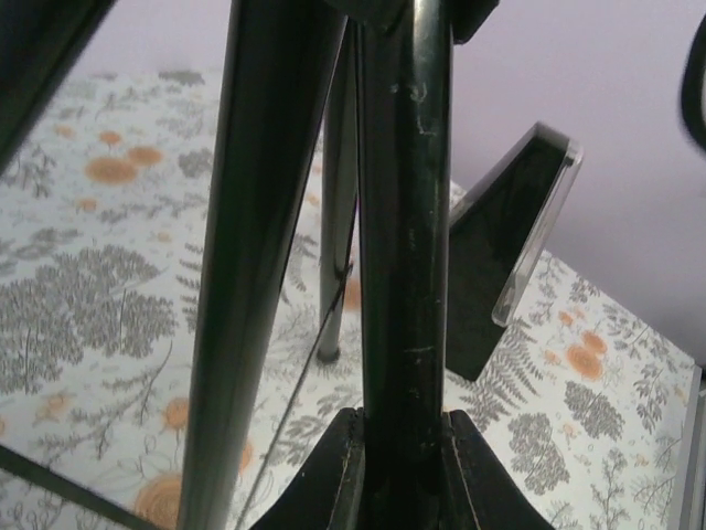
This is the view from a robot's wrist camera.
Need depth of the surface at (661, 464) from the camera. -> Approximately 39.6 cm.
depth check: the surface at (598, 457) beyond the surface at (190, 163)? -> No.
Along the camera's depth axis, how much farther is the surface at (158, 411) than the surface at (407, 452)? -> Approximately 22.8 cm.
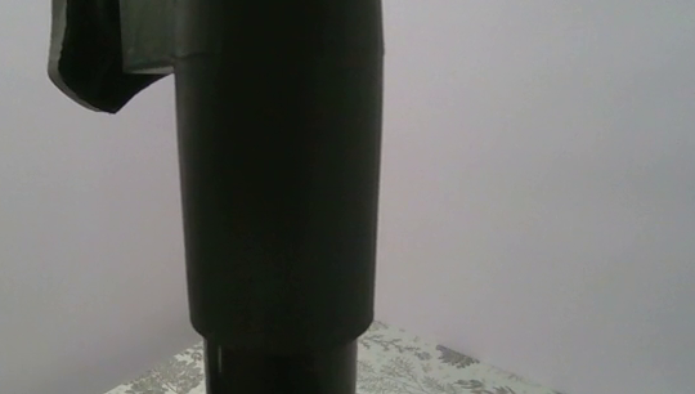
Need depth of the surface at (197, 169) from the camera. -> Approximately 6.7 cm.
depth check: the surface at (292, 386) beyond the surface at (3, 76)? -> No.
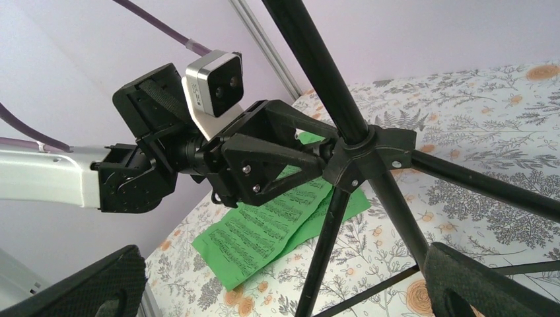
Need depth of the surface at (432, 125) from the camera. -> Approximately 49.3 cm.
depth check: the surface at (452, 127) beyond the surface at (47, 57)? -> No.
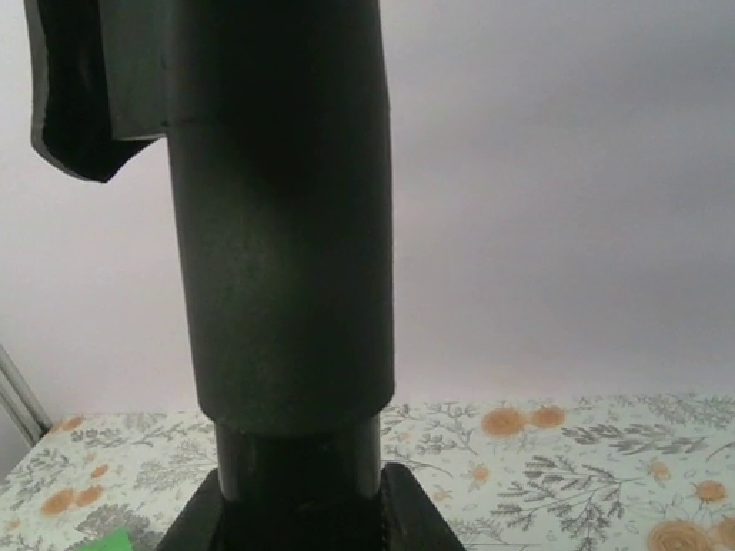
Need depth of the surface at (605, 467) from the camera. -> Approximately 51.7 cm.
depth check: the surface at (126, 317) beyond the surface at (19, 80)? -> Yes.
